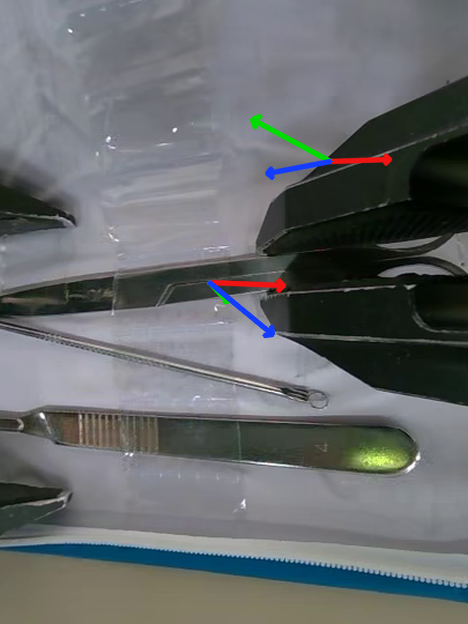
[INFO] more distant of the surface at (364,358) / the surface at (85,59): surface at (85,59)
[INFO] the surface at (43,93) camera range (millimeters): 125
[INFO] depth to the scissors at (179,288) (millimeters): 116
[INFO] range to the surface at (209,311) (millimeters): 113
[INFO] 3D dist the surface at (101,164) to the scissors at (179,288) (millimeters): 40
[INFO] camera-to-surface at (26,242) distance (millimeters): 128
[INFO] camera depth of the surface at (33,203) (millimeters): 119
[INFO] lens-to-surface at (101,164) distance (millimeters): 121
